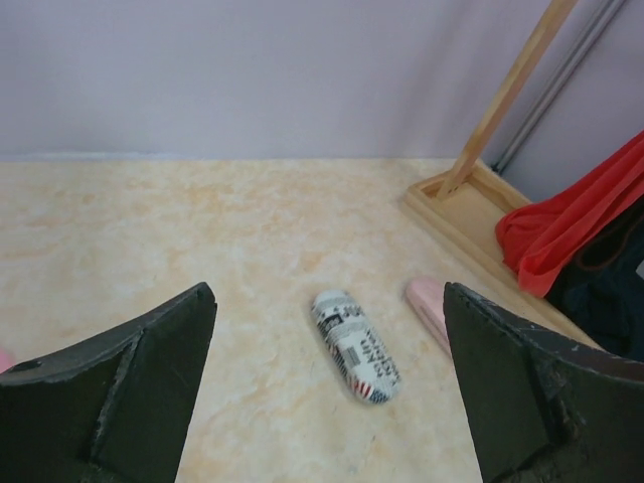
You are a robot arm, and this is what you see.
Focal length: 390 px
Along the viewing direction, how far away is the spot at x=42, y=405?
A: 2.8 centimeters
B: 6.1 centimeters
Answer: B
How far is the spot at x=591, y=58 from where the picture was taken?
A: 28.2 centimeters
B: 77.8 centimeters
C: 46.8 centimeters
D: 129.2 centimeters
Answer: B
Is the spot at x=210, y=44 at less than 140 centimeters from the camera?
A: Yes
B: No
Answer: A
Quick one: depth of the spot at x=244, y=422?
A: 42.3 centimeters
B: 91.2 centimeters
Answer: A
